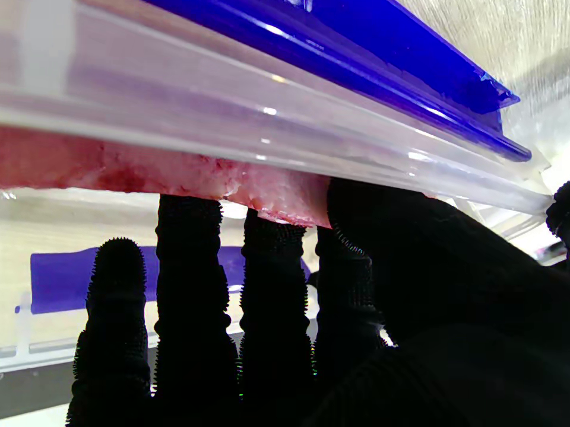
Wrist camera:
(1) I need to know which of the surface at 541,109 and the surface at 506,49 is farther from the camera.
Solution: the surface at 541,109
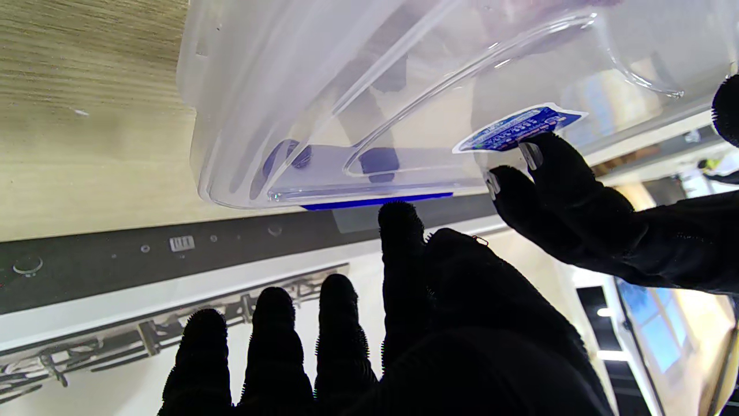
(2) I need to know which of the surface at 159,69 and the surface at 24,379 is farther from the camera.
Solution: the surface at 24,379
